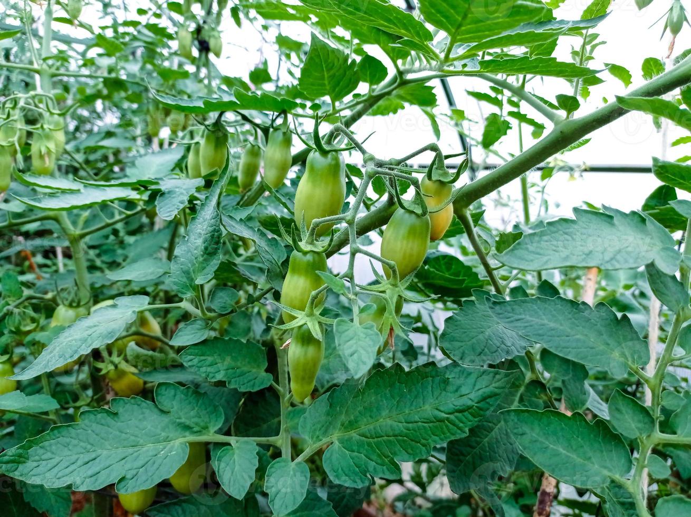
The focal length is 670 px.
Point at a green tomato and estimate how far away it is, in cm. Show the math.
Position in the image: (320, 189)
Edges: (308, 228), (330, 152)
Apparent size = sqrt((330 - 308)^2 + (228 - 152)^2) = 79 px
Physical size ≈ 4.0 cm
Distance = focal length * physical size / apparent size = 670 * 4.0 / 79 = 33.9 cm
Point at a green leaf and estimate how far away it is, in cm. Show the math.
Position in the image: (397, 418)
Edges: (312, 443), (515, 374)
Apparent size = sqrt((515 - 312)^2 + (443 - 374)^2) = 214 px
Physical size ≈ 10.3 cm
Distance = focal length * physical size / apparent size = 670 * 10.3 / 214 = 32.2 cm
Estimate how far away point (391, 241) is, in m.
0.319
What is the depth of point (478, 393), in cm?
31.5
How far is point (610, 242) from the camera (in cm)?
29.3
